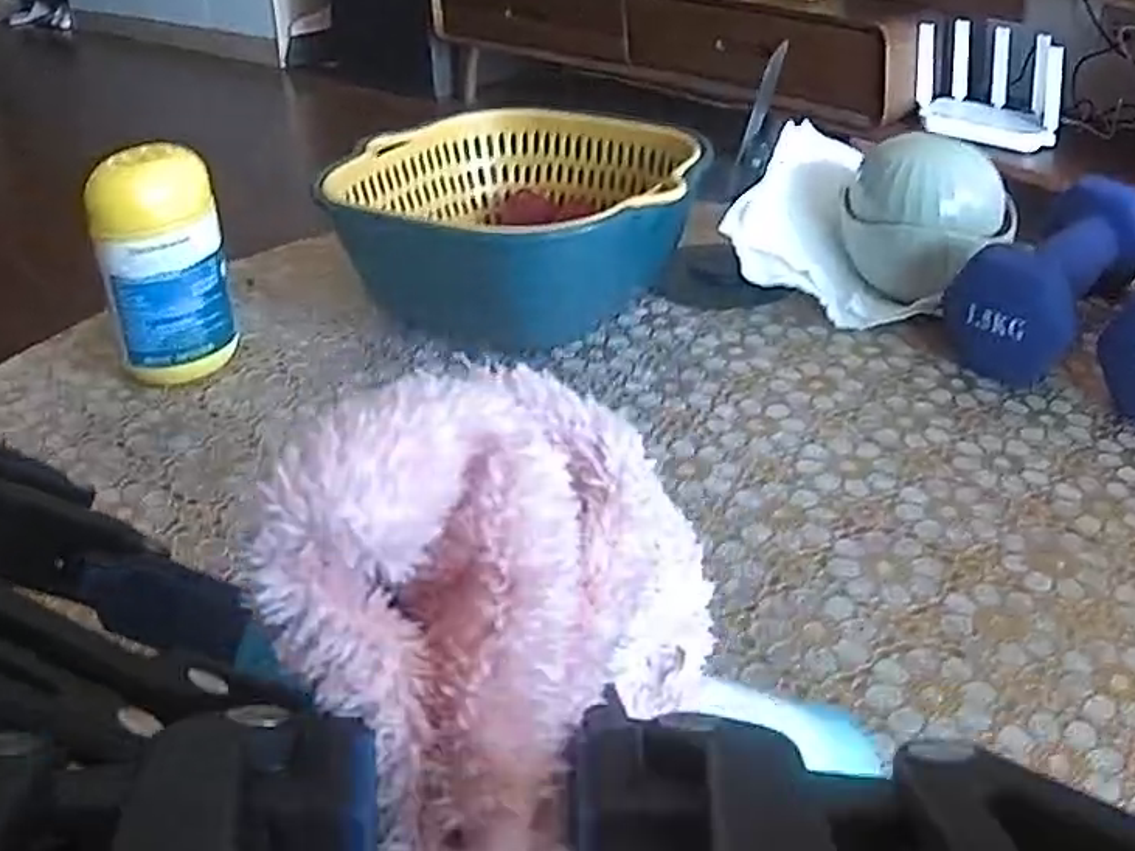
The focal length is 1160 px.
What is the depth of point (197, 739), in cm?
8.8
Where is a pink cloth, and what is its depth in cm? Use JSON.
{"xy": [488, 567], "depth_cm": 11.3}
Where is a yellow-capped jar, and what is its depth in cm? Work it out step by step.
Position in the image: (162, 264)
Edge pixels: (138, 146), (185, 382)
Size in pixels = √((185 - 138)² + (382 - 146)²) = 241 px
Physical size ≈ 12.0 cm
Depth = focal length · physical size / size in pixels = 1160 · 12.0 / 241 = 57.8 cm
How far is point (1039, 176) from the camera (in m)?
1.693
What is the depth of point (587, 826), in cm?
9.5
